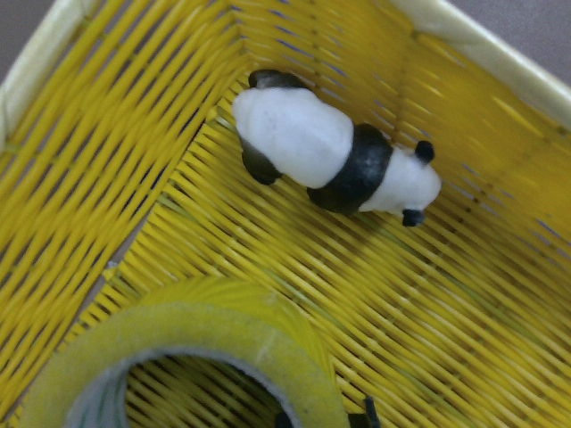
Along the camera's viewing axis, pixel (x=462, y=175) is 161 mm out.
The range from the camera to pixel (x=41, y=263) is 158 mm.
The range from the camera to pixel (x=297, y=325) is 132 mm.
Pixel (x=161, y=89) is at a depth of 156 mm.
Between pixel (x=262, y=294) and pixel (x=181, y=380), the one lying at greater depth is pixel (x=181, y=380).
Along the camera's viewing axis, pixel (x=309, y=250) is 181 mm out.
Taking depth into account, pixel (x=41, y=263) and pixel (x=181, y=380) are 78 mm apart.
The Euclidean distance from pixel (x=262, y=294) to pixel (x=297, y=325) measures 17 mm.
